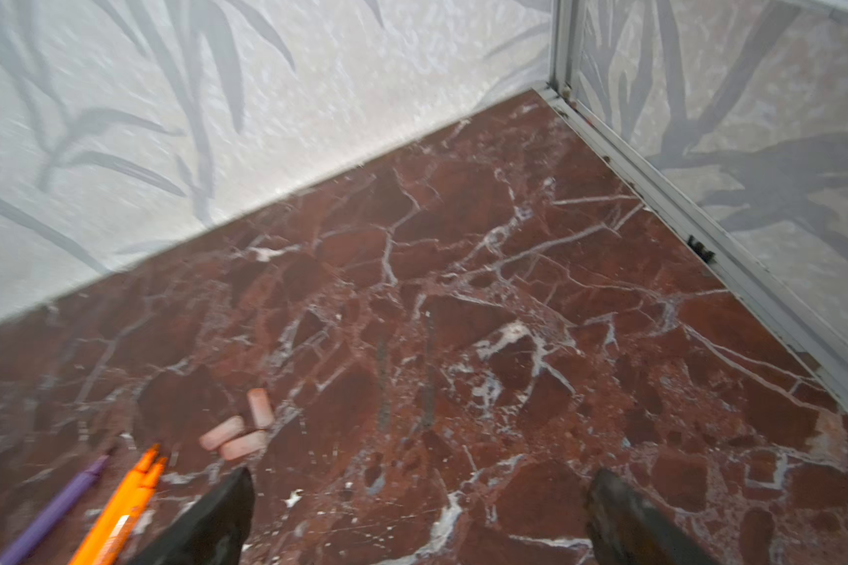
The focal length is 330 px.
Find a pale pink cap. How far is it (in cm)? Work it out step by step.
Position in the image: (229, 429)
Edge pixels: (202, 446), (243, 420)
Size in the image = sqrt((243 - 202)^2 + (446 - 420)^2) = 49 px
Actual size ≈ 4.5 cm
Depth = focal length * actual size / size in the image = 330 * 4.5 / 49 = 30.3 cm
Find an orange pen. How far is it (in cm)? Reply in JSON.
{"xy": [137, 476], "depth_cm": 32.7}
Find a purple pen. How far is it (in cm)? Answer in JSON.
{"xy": [88, 476], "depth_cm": 34.2}
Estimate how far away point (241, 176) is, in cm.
51.9
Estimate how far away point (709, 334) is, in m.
0.27
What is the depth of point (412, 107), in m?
0.51
